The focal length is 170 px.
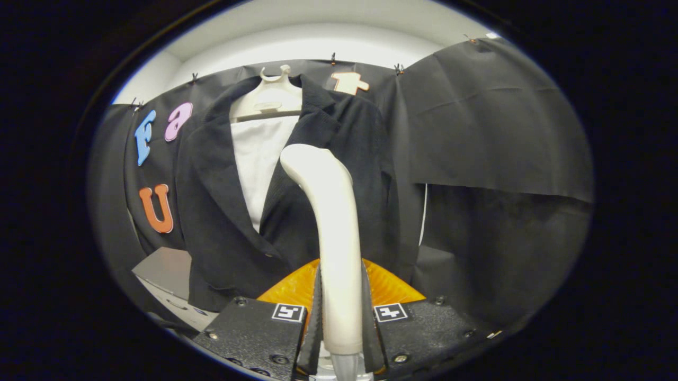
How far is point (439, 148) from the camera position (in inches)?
22.72

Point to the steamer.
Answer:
(331,233)

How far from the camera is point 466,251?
57.4 centimetres

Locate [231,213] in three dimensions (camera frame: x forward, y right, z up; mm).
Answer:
(174, -137, -29)

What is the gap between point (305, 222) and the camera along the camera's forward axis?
0.224m

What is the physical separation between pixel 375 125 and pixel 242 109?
0.233m

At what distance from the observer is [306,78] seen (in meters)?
0.234

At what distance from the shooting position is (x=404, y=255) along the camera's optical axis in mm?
789

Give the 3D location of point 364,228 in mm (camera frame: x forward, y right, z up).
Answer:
(243, 31, -60)

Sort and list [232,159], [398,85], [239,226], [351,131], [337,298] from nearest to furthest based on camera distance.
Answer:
[337,298], [239,226], [232,159], [351,131], [398,85]

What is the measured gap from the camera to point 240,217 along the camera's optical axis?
181 millimetres

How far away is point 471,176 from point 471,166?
39 millimetres

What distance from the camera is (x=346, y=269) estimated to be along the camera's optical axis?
0.104 metres

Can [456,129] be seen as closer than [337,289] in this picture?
No

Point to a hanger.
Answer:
(270, 95)

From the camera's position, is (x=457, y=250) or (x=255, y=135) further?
(x=457, y=250)

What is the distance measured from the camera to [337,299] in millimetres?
91

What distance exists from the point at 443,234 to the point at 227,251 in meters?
0.845

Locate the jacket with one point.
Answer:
(222,211)

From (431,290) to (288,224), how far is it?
0.929 m
